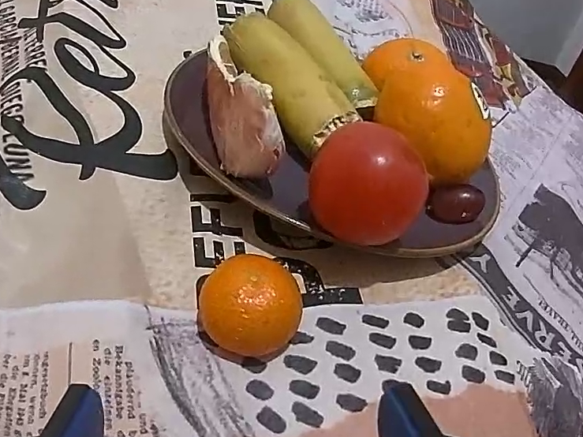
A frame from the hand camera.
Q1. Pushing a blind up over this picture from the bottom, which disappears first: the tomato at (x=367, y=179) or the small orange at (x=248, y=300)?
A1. the small orange

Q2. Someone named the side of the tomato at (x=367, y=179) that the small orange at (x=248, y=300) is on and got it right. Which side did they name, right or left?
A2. left

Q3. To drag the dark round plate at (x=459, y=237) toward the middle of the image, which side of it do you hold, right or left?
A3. left

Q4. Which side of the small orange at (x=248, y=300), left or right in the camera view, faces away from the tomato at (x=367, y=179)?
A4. left

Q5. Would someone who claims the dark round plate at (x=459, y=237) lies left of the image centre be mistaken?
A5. yes

